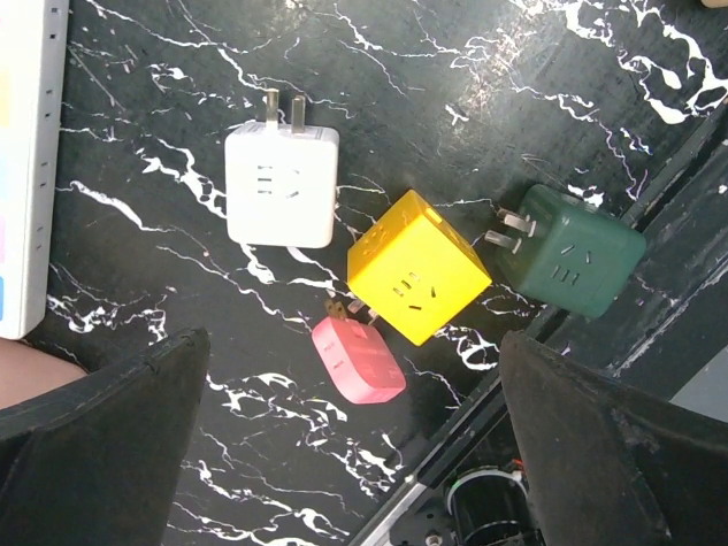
Question: To slide the green cube at [571, 247] toward the yellow cube at [415, 264], which way do I push it, right or left, from the camera's view?
Answer: left

Question: Sweeping the gripper from the image's left edge toward its right edge, which object does it meet first, the yellow cube at [415, 264] or the green cube at [571, 247]?
Answer: the yellow cube

Question: If y grows downward from the top of the photo, does the pink plug at [358, 356] have a smaller y than the yellow cube at [415, 264]?
Answer: no

